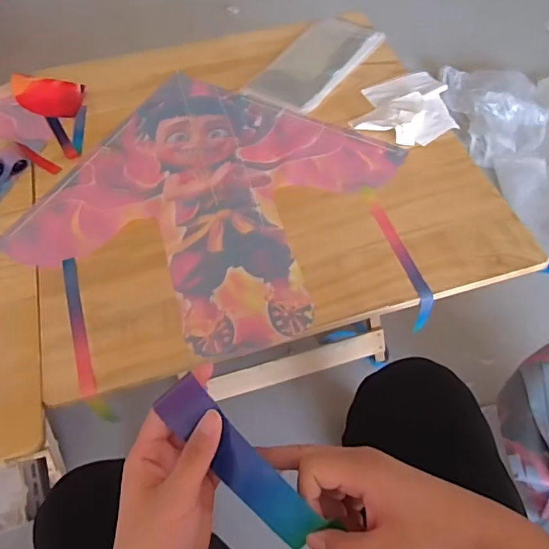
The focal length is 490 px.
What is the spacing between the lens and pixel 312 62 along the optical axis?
985mm

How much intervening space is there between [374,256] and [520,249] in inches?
9.00

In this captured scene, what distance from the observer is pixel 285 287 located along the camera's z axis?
747mm

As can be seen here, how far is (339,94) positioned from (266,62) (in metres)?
0.173

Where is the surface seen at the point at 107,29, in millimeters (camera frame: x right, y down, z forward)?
(-695, -1025, 2006)

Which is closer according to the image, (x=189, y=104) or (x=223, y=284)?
(x=223, y=284)

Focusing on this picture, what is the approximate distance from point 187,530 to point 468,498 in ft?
0.659

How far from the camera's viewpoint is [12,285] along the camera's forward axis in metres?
0.753

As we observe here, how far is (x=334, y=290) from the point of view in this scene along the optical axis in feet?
2.399

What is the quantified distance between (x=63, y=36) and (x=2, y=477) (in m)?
1.853

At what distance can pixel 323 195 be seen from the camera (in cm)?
83.7

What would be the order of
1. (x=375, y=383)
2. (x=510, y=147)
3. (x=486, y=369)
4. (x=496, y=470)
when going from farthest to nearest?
1. (x=510, y=147)
2. (x=486, y=369)
3. (x=375, y=383)
4. (x=496, y=470)

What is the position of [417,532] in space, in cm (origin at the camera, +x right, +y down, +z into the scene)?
(9.8, 17.7, 34.5)

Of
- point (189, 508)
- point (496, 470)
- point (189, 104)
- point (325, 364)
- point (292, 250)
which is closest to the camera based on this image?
point (189, 508)

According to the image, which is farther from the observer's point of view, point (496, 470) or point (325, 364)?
point (325, 364)

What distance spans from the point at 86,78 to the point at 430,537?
3.297ft

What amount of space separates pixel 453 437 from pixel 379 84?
0.700m

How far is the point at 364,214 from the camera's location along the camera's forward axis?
82.3cm

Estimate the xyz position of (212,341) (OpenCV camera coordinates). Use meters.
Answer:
(-0.088, 0.093, 0.698)

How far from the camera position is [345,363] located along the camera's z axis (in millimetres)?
1150

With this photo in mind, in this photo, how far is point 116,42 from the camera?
6.505 feet

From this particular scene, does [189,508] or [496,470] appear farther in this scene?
[496,470]

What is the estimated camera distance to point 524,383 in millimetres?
763
